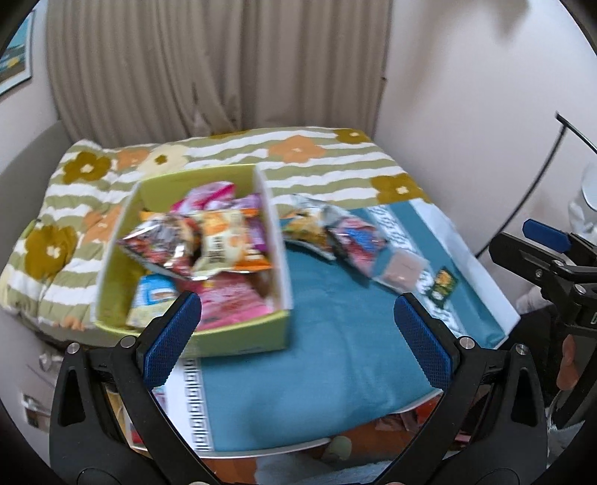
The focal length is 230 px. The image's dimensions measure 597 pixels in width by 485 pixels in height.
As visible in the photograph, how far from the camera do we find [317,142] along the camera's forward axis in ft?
4.010

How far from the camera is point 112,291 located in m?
0.251

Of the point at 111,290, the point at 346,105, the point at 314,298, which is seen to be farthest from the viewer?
the point at 346,105

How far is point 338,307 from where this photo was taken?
0.372 metres

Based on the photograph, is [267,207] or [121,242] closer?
[121,242]

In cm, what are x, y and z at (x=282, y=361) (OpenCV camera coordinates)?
(-2.3, 19.4, 30.5)

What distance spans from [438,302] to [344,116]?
1.425 meters

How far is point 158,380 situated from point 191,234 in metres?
0.269

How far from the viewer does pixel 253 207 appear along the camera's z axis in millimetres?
408

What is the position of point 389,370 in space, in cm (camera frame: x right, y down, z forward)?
(14.0, 21.4, 28.7)

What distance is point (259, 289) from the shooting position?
35.1 centimetres

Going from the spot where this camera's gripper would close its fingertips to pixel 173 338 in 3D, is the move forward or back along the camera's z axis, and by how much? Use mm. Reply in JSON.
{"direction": "back", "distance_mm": 50}

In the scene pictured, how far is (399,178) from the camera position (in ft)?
3.311

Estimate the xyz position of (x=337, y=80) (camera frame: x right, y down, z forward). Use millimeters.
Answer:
(259, -992, 1257)

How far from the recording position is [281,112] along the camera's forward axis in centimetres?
133.9

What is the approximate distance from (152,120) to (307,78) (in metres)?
1.007

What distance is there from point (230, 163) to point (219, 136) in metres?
0.302

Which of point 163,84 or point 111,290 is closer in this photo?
point 111,290

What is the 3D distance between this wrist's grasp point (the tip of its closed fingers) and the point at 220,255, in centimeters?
19.3

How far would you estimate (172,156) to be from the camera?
3.375ft

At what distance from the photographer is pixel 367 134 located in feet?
4.928

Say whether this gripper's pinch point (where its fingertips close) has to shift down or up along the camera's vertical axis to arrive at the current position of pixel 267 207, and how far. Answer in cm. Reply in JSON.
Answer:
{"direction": "up", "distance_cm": 7.2}

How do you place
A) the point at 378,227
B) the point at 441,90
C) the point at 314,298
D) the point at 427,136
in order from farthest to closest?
the point at 427,136 > the point at 441,90 > the point at 378,227 > the point at 314,298

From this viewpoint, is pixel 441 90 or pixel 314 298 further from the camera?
pixel 441 90

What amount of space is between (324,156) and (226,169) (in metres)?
0.778

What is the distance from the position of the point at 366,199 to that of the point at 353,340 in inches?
26.11

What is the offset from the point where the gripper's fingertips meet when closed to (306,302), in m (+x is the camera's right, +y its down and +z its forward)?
(0.014, 0.085, 0.247)
